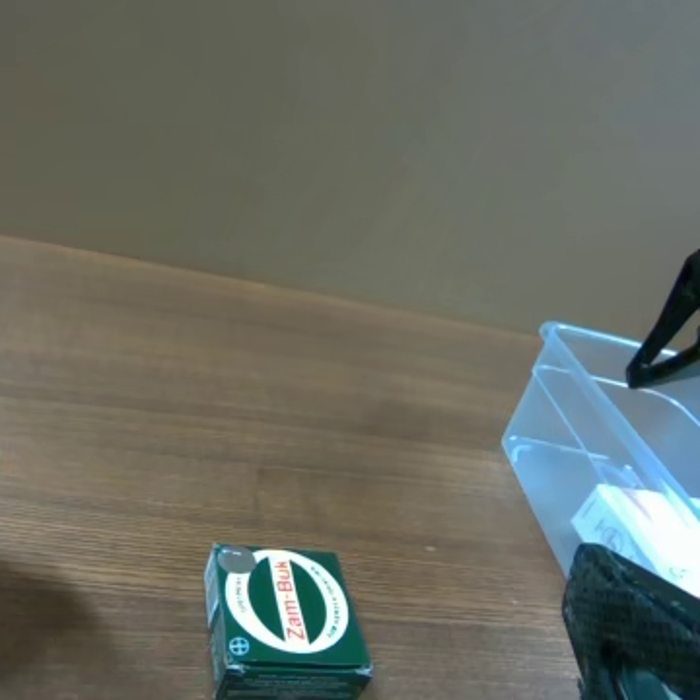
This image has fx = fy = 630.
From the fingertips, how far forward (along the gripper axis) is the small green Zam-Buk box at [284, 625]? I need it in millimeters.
112
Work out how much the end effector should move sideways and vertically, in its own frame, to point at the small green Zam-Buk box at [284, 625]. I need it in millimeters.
8 right, 143 down
